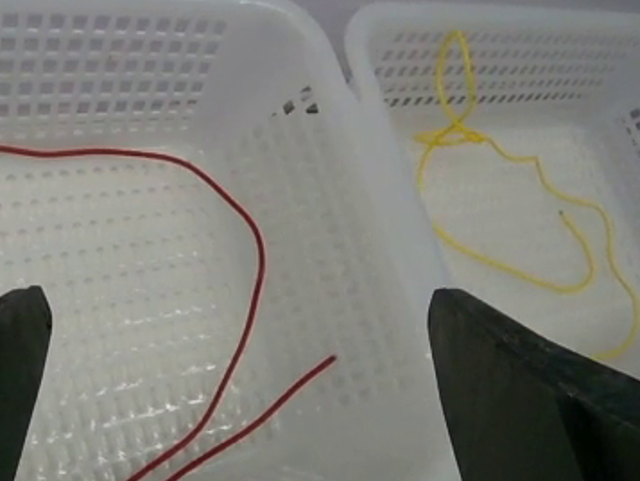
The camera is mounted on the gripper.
Question: does the point at 468,404 sit closer to the lens than the point at 95,454 does
(Y/N)
Answer: Y

Question: What's the camera depth reading for the point at 463,449? Don't use digits.
Answer: Thirteen centimetres

Question: How far back from the lens is the point at 303,433? Don't use digits.
Answer: Thirty-eight centimetres

Question: Find the depth of the point at 614,173. Don't use digits.
Answer: Sixty centimetres

Question: Find which of the point at 232,320 and the point at 15,94 lies farther from the camera.
Answer: The point at 232,320

